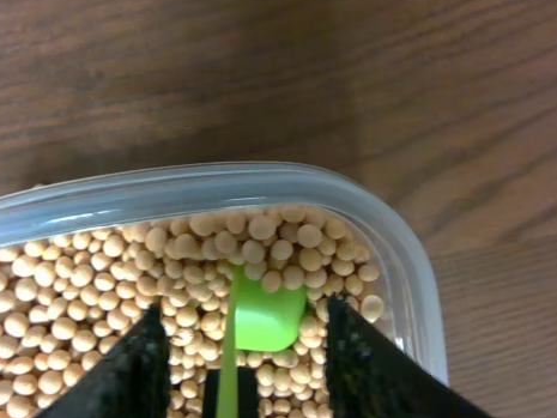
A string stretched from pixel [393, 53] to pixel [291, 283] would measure 0.11 m.
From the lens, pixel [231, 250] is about 0.11 m away.
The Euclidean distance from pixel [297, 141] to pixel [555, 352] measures 0.16 m.
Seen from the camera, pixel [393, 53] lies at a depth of 0.17 m.
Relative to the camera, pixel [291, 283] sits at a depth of 0.12 m.
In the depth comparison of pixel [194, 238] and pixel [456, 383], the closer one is pixel [194, 238].
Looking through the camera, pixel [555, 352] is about 0.20 m away.
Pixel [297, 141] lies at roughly 0.17 m from the camera.
